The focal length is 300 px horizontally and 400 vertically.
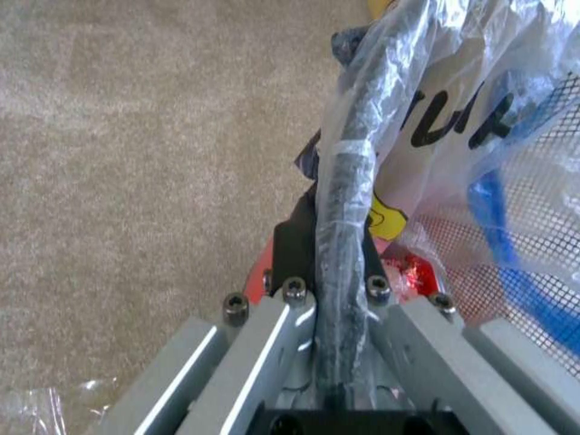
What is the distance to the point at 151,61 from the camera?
1.751ft

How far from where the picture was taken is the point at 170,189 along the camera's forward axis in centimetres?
46.2

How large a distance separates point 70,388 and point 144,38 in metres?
0.45

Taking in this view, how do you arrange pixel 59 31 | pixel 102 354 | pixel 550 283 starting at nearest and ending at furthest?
pixel 550 283 → pixel 102 354 → pixel 59 31

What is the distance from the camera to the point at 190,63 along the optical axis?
1.821 feet

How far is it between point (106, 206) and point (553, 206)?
1.622 ft

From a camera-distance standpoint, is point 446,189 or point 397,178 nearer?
point 397,178

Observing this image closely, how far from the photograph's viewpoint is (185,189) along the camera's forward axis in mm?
468

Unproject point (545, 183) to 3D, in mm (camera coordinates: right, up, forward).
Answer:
(155, 14, 178)

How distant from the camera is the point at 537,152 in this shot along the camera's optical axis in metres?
0.17

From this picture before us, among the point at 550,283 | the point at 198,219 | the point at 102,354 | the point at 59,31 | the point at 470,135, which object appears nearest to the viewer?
the point at 470,135

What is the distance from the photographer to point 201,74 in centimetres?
55.2

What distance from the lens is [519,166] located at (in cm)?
18.2

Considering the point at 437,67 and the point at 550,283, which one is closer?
the point at 437,67

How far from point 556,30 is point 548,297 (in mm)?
122

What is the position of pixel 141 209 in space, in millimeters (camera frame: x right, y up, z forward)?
(-220, 7, 440)

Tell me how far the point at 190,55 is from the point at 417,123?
0.52 metres

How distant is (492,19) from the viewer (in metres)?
0.12

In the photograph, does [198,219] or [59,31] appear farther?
[59,31]

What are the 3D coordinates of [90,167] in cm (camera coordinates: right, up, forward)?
(-29.8, 5.4, 44.1)

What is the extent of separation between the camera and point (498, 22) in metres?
0.12

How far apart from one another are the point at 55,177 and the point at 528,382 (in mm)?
534

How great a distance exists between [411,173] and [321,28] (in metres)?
0.60
